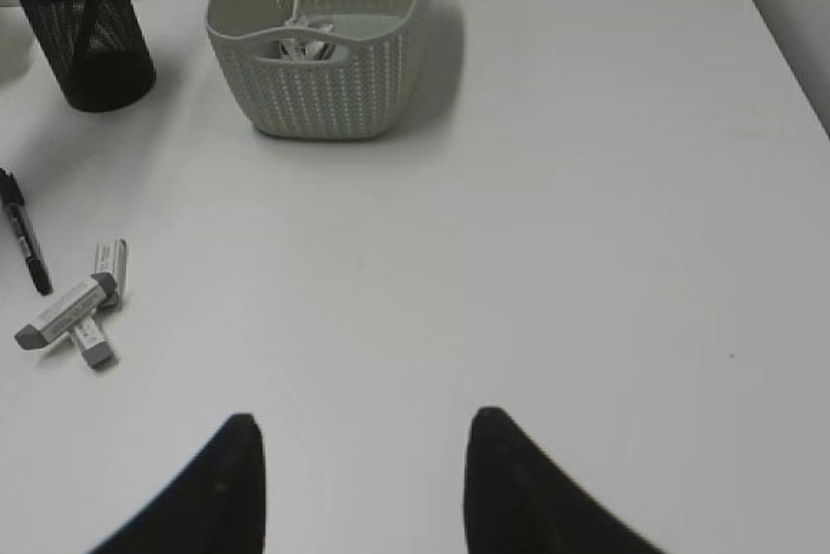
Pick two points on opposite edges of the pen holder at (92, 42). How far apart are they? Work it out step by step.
True size: about 7.4 cm
Opposite edges: (49, 62), (137, 27)
Size in the image = sqrt((137 - 49)^2 + (62 - 27)^2) = 95 px
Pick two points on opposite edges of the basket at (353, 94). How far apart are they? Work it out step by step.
True size: about 13.9 cm
Opposite edges: (222, 69), (419, 69)
Size in the image = 419 - 222 = 197 px
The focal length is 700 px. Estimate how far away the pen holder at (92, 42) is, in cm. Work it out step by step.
Depth = focal length * true size / size in the image = 700 * 7.4 / 95 = 54.5 cm
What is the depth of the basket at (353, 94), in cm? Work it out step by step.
Depth = focal length * true size / size in the image = 700 * 13.9 / 197 = 49.4 cm
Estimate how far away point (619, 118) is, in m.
0.528
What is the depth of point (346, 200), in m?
0.497
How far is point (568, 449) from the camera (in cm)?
36.8
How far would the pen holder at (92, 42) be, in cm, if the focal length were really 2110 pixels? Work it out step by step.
Depth = focal length * true size / size in the image = 2110 * 7.4 / 95 = 164.4 cm
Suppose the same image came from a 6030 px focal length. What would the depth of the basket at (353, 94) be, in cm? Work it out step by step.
Depth = focal length * true size / size in the image = 6030 * 13.9 / 197 = 425.5 cm
